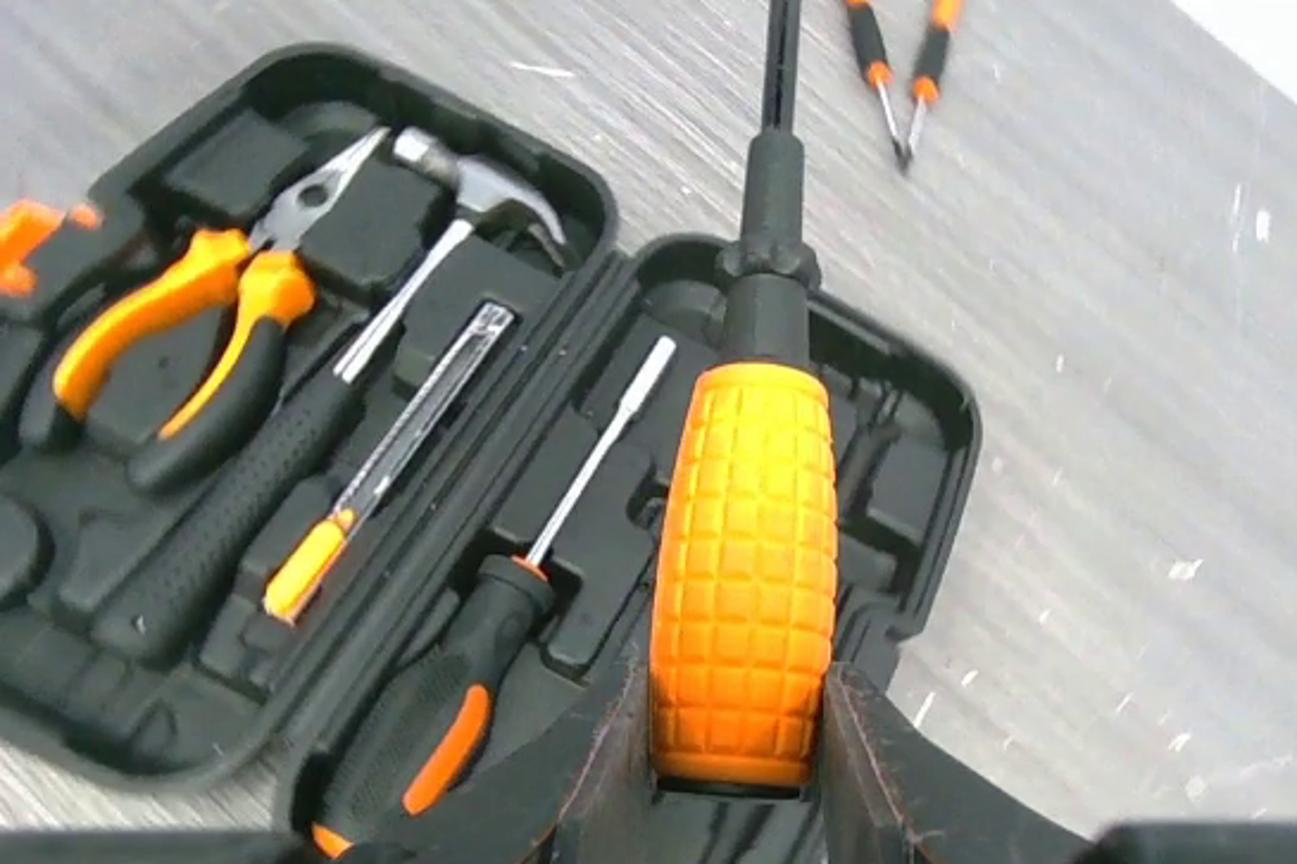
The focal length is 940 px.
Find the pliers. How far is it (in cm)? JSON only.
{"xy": [224, 267], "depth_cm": 30.4}
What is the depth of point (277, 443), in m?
0.288
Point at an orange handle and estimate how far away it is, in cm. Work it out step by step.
Pixel: (743, 624)
Opposite edges: (731, 782), (763, 362)
Apparent size = √((763 - 731)² + (782 - 362)²) = 421 px
Actual size ≈ 6.0 cm
Depth = focal length · actual size / apparent size = 940 · 6.0 / 421 = 13.4 cm
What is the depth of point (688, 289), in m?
0.359
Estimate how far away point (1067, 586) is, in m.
0.364
